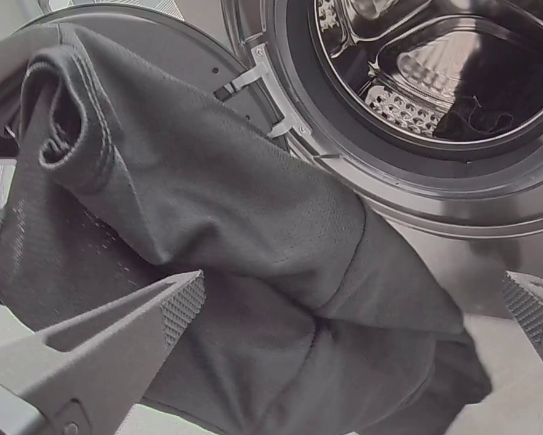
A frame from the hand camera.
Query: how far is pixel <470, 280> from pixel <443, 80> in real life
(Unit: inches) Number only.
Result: 14.1
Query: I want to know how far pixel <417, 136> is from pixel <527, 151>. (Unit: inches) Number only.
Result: 6.1
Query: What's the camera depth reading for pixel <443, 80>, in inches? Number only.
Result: 19.4
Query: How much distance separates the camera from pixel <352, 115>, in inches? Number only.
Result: 15.1
